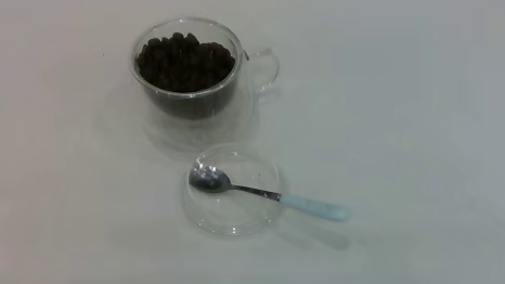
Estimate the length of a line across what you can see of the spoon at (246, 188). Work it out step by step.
Real size ≈ 13.6 cm
Endpoints: (190, 174), (349, 214)
Size in the image = √((349 − 190)² + (214 − 174)²) = 164 px
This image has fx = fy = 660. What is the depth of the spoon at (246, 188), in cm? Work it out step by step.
Depth = focal length × real size / size in the image = 660 × 13.6 / 164 = 54.7 cm
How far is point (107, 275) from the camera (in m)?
0.505
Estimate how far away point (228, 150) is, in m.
0.572
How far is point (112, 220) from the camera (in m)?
0.529
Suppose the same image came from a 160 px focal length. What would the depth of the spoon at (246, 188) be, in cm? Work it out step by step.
Depth = focal length × real size / size in the image = 160 × 13.6 / 164 = 13.3 cm
